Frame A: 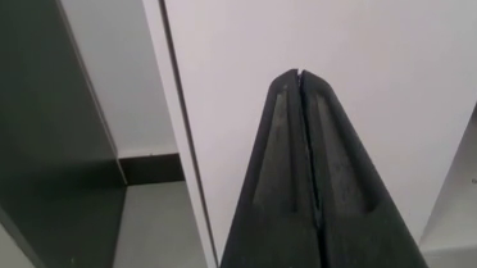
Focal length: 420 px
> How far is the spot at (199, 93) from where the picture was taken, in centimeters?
33 centimetres
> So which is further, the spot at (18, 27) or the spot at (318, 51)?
The spot at (18, 27)
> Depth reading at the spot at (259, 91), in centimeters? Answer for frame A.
33 centimetres
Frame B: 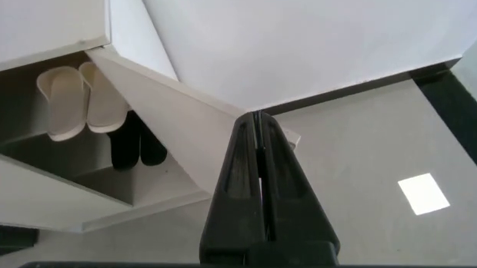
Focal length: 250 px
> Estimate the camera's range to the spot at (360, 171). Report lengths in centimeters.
109 centimetres
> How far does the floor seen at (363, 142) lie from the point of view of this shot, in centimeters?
113 centimetres
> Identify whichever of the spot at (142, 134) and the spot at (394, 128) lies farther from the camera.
The spot at (394, 128)
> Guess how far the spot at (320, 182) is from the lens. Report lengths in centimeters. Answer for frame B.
107 centimetres
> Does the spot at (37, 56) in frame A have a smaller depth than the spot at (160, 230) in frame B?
Yes
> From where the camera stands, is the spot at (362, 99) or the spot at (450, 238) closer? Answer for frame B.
The spot at (450, 238)
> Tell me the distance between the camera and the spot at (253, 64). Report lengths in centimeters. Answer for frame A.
31 centimetres
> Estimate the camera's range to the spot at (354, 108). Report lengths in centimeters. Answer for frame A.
35 centimetres
